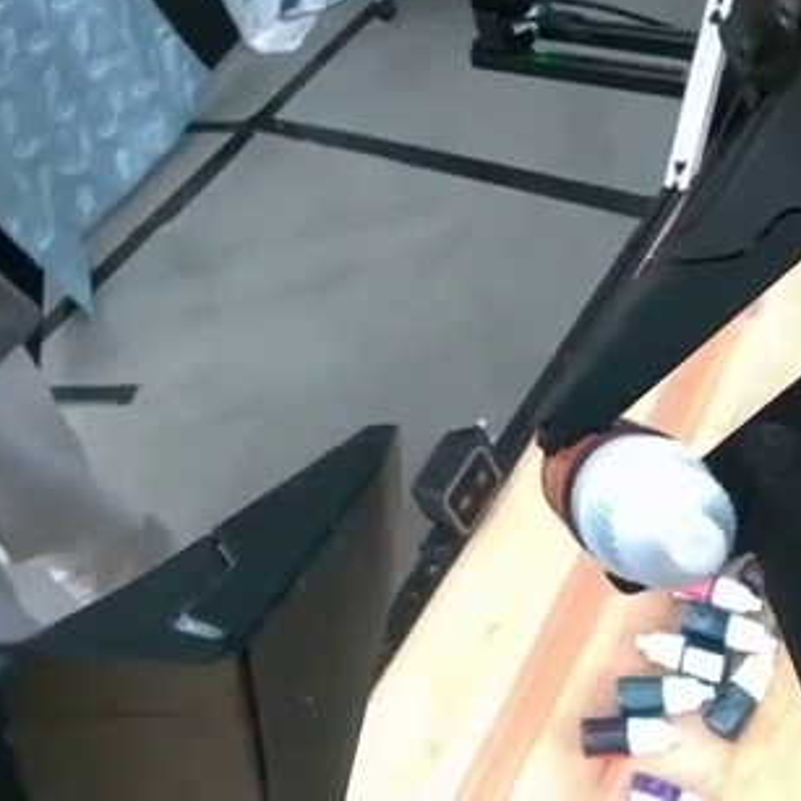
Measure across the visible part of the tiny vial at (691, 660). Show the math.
True size ~ 4.7 cm
Edges: (636, 637), (723, 673)
Size in pixels = sqrt((723 - 636)**2 + (673 - 637)**2) = 94 px
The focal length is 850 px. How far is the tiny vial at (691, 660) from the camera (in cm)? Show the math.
Depth = focal length * true size / size in pixels = 850 * 4.7 / 94 = 42.5 cm
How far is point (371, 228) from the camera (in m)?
2.042
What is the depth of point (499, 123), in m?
2.205
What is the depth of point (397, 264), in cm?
193.7
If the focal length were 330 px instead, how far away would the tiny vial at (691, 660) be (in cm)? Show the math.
Depth = focal length * true size / size in pixels = 330 * 4.7 / 94 = 16.5 cm
